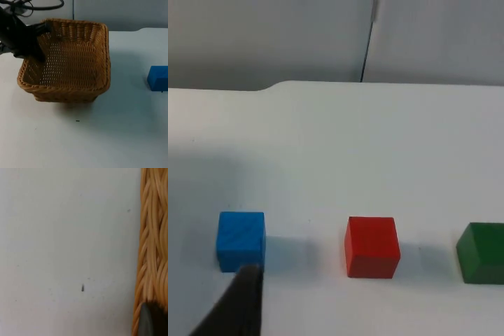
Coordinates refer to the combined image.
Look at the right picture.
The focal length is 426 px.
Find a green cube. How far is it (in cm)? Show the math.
Position in the image: (485, 252)
Edge pixels: (479, 223), (479, 283)
Size in pixels = 283 - 223 = 60 px
Real size ~ 6.3 cm
Depth = focal length * real size / size in pixels = 426 * 6.3 / 60 = 44.7 cm
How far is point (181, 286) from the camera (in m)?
0.447
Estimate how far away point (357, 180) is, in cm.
54.0
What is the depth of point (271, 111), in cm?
62.4
